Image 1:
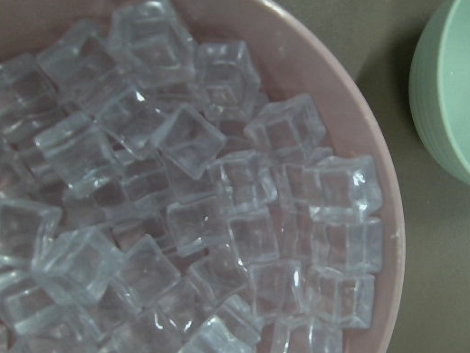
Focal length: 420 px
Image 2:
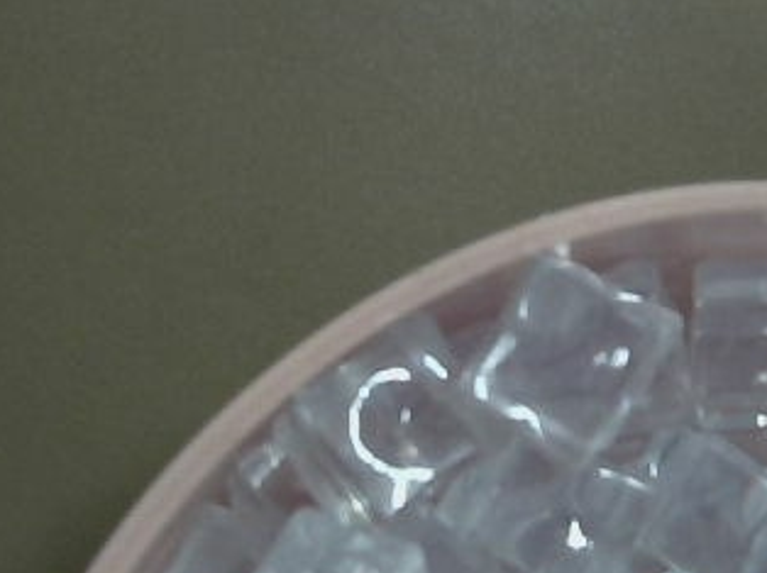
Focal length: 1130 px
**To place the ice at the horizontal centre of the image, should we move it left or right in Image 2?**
left

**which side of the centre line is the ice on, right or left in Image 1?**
right

